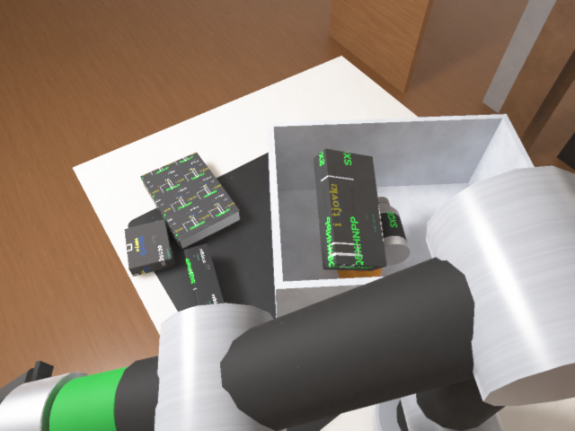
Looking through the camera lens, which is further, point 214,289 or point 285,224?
point 285,224

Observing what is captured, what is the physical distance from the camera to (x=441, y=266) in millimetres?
266

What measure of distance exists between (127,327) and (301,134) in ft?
3.28

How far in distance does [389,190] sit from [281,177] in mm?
213

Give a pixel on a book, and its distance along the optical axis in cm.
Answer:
[190, 199], 79.7 cm

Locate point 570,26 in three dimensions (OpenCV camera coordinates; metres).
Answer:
(0.880, -0.589, 1.360)

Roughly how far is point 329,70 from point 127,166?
0.54 metres

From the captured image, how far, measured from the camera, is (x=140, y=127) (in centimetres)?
195.2

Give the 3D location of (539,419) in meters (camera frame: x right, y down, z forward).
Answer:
(0.353, 0.286, 0.612)

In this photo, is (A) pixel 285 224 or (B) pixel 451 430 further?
(A) pixel 285 224

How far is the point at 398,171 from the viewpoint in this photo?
82.0 cm

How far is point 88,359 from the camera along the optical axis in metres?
1.35

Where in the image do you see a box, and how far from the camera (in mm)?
[349, 212], 631 mm

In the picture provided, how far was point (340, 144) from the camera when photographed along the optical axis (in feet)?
2.46

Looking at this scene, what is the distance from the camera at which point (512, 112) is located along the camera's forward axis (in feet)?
5.48

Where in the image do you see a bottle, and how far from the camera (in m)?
(393, 233), 0.668 m

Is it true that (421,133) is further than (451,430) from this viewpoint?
Yes

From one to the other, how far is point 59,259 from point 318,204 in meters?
1.25

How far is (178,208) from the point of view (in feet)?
2.57

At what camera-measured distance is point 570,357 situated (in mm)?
197
